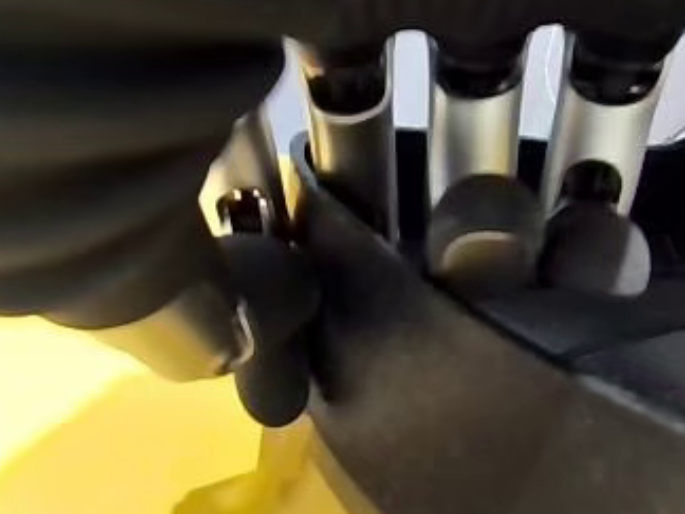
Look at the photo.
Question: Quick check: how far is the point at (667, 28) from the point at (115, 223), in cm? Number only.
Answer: 7.2

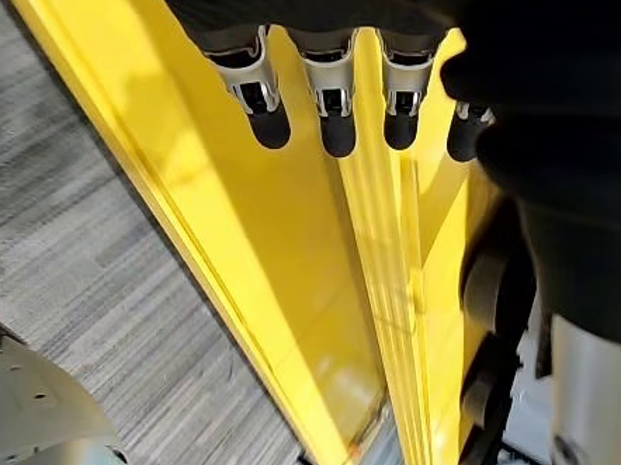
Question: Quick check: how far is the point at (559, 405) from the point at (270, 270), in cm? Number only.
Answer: 71.0

